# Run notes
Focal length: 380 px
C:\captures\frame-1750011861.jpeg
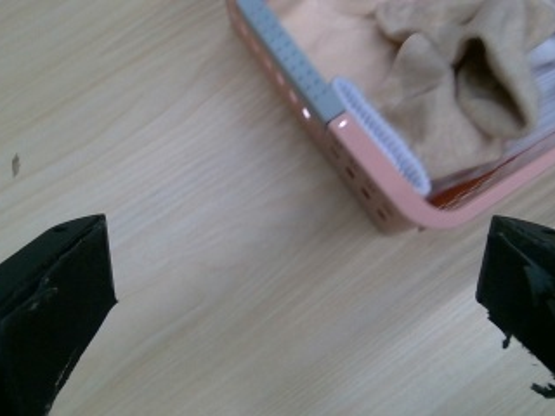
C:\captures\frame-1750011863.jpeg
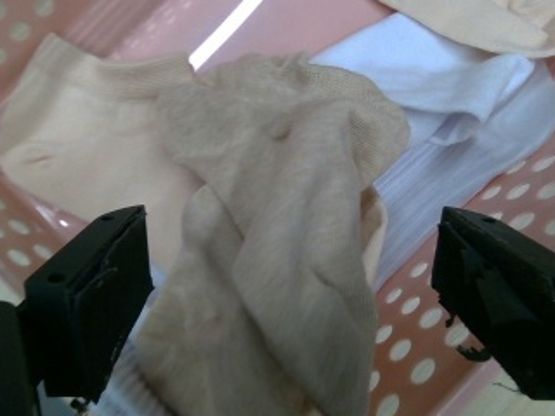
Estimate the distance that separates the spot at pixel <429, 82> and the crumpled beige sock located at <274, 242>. Around 11.7 cm.
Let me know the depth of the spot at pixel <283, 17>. Around 18.3 cm.
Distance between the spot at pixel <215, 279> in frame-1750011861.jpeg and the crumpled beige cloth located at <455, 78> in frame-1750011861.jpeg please Around 17.0 cm.
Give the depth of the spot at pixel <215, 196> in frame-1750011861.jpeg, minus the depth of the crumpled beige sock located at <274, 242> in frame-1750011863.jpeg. 14.9 cm.
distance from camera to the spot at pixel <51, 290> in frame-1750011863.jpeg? Around 6.1 cm.
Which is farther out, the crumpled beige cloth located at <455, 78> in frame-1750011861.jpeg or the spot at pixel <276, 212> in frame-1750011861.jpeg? The spot at pixel <276, 212> in frame-1750011861.jpeg.
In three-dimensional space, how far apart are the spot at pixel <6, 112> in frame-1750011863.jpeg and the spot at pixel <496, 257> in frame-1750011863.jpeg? Around 20.0 cm.
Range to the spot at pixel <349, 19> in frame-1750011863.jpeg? Around 18.4 cm.
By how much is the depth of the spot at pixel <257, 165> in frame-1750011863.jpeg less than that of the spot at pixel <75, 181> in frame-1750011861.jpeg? 10.9 cm.
